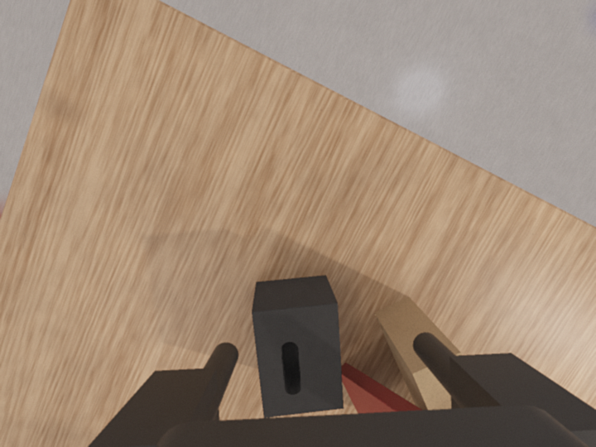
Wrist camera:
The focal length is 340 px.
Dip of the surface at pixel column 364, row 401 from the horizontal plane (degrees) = 64
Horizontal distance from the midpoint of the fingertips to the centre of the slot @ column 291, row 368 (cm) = 6
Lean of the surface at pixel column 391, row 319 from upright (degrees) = 0
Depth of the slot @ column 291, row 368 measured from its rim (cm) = 2
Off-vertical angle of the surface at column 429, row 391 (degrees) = 90
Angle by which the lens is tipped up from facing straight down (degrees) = 12
